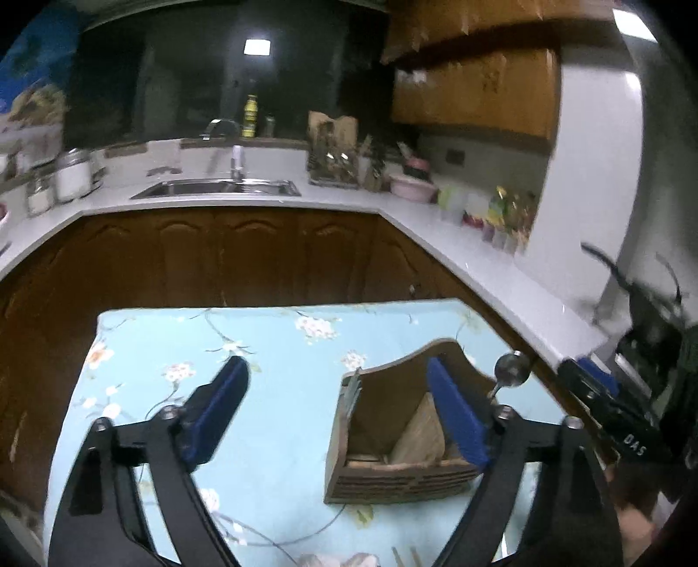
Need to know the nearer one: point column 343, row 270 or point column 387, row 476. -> point column 387, row 476
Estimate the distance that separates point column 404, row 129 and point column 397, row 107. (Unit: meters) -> 0.239 m
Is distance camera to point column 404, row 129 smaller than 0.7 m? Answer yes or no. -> no
